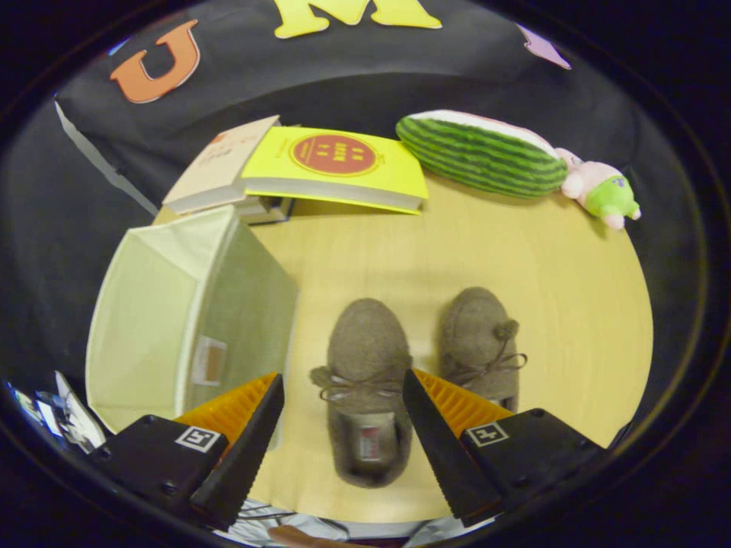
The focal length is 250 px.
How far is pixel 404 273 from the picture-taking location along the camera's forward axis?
313 mm

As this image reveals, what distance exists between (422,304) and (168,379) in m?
0.385

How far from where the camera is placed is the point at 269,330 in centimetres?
23.5

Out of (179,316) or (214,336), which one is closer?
(214,336)

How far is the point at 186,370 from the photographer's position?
120 millimetres

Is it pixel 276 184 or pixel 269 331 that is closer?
pixel 269 331

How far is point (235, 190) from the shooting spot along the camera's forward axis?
29.4 centimetres

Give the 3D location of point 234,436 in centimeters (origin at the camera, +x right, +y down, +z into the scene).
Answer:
(-4.9, 7.5, 6.5)

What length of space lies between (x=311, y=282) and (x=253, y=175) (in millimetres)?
189

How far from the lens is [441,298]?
0.292 m

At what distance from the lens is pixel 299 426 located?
224 mm

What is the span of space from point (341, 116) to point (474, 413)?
2.054 ft

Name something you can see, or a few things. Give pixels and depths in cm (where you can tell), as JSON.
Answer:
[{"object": "watermelon plush", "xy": [480, 156], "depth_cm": 28.7}, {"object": "small pink plush toy", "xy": [597, 190]}, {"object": "worktop", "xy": [530, 250], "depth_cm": 31.5}]

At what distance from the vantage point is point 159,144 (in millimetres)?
427

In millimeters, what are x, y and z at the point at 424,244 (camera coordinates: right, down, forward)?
(83, -47, 334)

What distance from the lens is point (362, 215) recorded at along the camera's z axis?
14.53 inches

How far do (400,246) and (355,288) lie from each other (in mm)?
92

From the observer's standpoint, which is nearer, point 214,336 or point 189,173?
point 214,336
